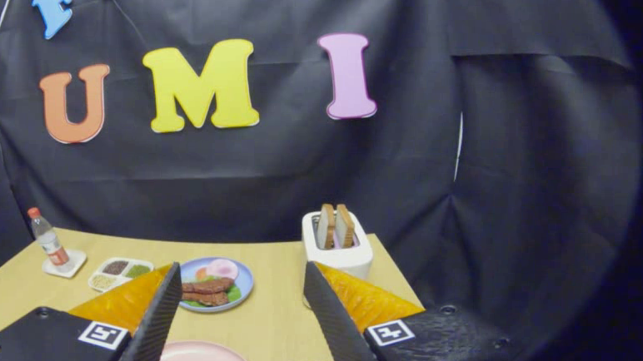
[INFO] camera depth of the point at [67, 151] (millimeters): 626
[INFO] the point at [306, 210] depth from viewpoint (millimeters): 908
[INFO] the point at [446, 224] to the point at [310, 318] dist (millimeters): 707
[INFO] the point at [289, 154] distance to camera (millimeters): 833
